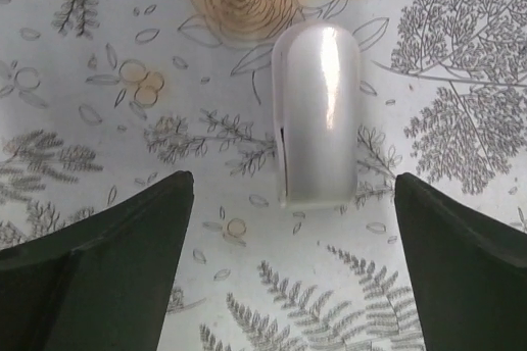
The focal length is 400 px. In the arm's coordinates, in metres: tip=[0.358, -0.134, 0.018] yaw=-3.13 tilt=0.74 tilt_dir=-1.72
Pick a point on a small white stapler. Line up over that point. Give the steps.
Small white stapler: pixel (316, 54)
Spot straight below the gripper: (291, 180)
Offset right in the image ≈ 0.004 m
Offset up in the image ≈ 0.045 m
Image right, in the arm's axes = (cos(yaw), sin(yaw)) = (cos(-3.13), sin(-3.13)) = (-1.000, -0.012)
Image up, in the arm's axes = (-sin(yaw), cos(yaw)) = (0.012, -1.000)
Move = offset right * image right + offset up * image up = 0.004 * (-1.000, -0.012) + 0.045 * (0.012, -1.000) = (-0.003, -0.045) m
Goal = tip + move = (0.358, -0.134) + (-0.003, -0.045) = (0.355, -0.179) m
Distance to move = sqrt((-0.003)^2 + (-0.045)^2) = 0.045 m
Lined up before moving (within 0.02 m)? 0.045 >= 0.02, so no
